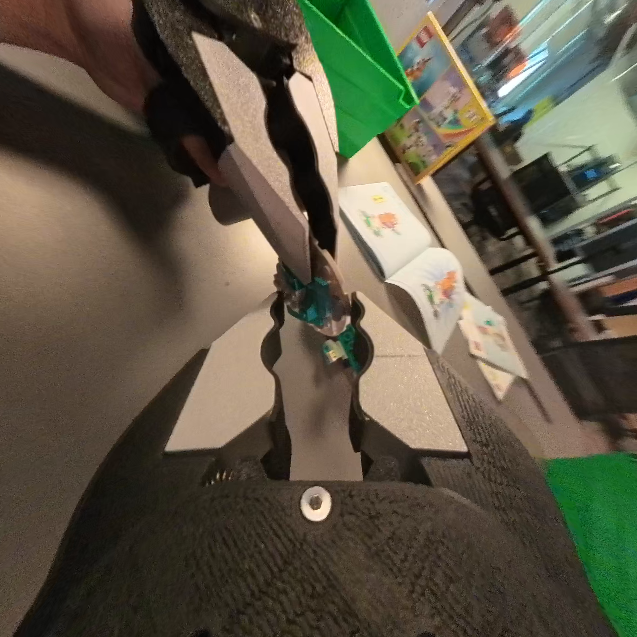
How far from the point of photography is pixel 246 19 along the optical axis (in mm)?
112

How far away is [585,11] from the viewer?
4107 mm

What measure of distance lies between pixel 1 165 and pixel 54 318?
8.5 centimetres

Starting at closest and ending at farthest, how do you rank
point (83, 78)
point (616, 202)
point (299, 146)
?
point (299, 146) < point (83, 78) < point (616, 202)

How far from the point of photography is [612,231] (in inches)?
60.14

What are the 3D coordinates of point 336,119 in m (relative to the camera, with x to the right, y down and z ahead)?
(0.021, -0.228, 0.306)

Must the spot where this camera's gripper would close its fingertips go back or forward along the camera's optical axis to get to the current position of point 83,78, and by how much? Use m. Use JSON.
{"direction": "forward", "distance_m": 0.025}

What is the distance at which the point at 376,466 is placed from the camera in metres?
0.059

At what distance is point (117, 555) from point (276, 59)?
185 millimetres

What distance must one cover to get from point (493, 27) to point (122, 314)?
631.2 centimetres

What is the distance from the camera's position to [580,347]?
5.274 feet

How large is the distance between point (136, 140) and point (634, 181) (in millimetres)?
6699

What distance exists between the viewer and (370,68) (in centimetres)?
25.5

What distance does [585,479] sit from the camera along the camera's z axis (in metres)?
0.352

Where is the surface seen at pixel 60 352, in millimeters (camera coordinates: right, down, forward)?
(-119, 16, 123)

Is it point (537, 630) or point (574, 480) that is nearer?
point (537, 630)

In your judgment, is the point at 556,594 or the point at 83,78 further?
the point at 83,78

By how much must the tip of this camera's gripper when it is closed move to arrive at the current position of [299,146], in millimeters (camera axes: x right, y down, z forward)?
(-9, -73, -18)

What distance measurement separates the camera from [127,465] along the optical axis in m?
0.060

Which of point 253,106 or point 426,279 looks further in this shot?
point 426,279

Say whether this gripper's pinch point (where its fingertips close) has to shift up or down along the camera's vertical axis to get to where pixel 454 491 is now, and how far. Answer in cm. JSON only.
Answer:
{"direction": "down", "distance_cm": 4.9}

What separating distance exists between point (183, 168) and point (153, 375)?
0.108 meters

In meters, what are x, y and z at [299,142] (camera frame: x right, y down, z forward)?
(-0.010, -0.088, 0.134)

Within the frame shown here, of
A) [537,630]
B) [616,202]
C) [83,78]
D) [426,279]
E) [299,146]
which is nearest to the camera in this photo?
[537,630]

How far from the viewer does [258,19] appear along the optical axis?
0.116 metres

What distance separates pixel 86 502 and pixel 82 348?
102 millimetres

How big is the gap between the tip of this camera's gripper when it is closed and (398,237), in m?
0.257
